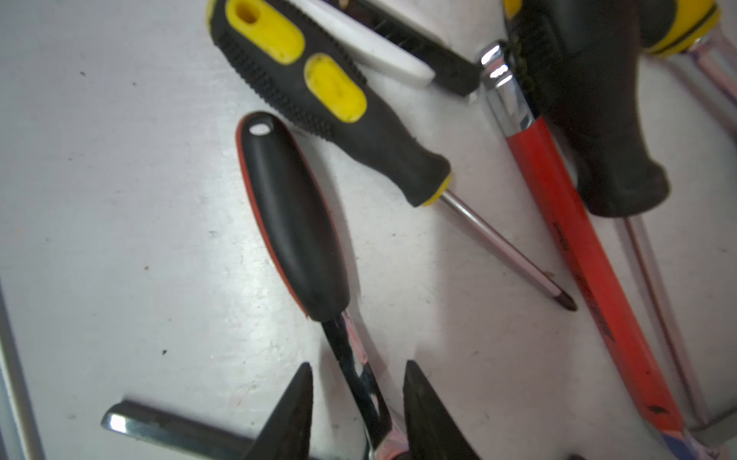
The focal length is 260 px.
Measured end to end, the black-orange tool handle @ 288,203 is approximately 3 in.
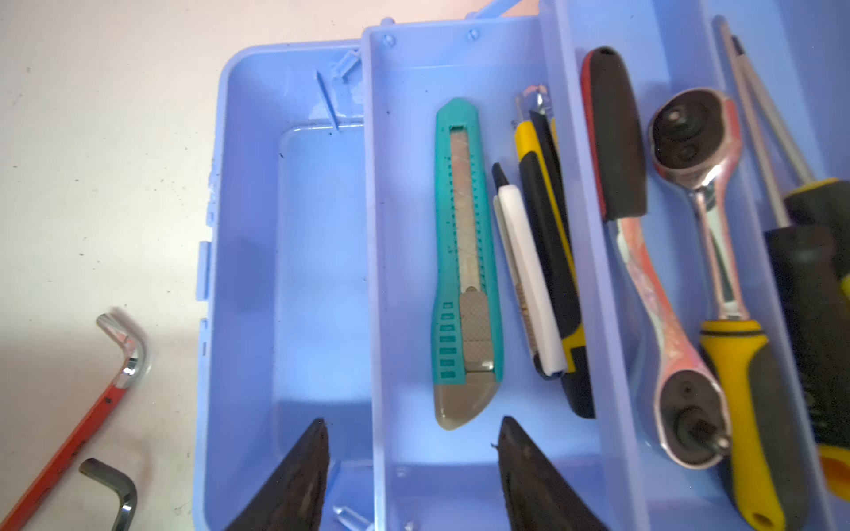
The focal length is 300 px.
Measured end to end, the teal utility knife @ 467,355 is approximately 6 in.
